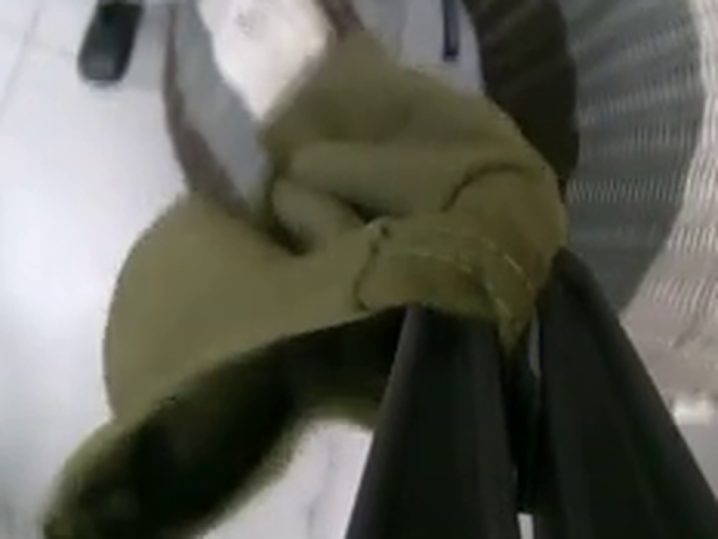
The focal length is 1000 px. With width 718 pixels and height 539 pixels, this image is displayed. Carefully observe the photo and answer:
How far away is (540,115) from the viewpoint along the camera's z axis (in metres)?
0.86

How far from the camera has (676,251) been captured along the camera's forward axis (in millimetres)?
668

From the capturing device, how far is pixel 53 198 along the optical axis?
862 millimetres

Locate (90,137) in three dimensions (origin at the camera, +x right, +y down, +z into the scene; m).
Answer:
(-0.230, -0.114, 0.877)

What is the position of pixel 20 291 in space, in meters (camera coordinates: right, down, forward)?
(-0.281, 0.018, 0.848)

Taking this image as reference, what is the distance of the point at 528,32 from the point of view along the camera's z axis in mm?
866

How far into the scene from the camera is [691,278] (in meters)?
0.64

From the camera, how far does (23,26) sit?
865 millimetres

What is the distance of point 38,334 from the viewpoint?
85.0cm

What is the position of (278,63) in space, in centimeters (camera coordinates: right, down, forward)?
(-4.0, -10.6, 52.0)

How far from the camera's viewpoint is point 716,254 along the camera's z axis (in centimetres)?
62.4

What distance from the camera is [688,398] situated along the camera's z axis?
0.54 metres
